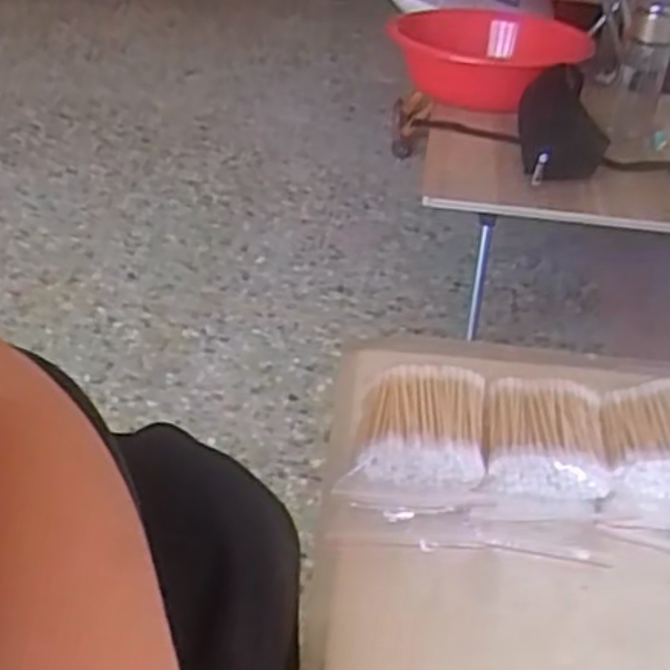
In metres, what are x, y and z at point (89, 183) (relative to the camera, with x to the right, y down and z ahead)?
(-0.483, -0.299, 1.787)

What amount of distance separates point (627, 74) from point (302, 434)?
0.780m

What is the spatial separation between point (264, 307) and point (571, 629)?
107.3cm

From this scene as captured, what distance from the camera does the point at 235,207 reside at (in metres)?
1.775

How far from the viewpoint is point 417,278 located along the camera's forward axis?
61.40 inches

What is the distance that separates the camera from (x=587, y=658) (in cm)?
40.9

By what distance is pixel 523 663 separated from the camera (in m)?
0.403

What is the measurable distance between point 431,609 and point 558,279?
4.014 ft

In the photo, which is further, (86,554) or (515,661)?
(515,661)

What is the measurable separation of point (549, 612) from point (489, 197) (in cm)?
89.3

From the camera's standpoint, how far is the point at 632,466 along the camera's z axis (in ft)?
1.464

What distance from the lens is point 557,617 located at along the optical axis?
1.398 feet

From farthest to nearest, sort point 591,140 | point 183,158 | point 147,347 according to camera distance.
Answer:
point 183,158
point 147,347
point 591,140

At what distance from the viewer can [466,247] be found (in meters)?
1.652

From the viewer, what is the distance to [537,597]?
0.434 m

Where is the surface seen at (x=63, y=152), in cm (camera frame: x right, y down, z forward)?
(-58.8, -39.5, 196.8)

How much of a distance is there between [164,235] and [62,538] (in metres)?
1.416

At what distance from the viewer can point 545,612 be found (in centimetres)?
42.7

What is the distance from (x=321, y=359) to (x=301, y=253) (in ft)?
1.034

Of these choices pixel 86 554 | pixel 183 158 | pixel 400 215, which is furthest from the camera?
pixel 183 158

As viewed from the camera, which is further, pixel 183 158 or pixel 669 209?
pixel 183 158

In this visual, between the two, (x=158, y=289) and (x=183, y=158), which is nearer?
(x=158, y=289)

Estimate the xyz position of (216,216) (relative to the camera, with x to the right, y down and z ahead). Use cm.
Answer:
(-22.7, -22.7, 174.4)
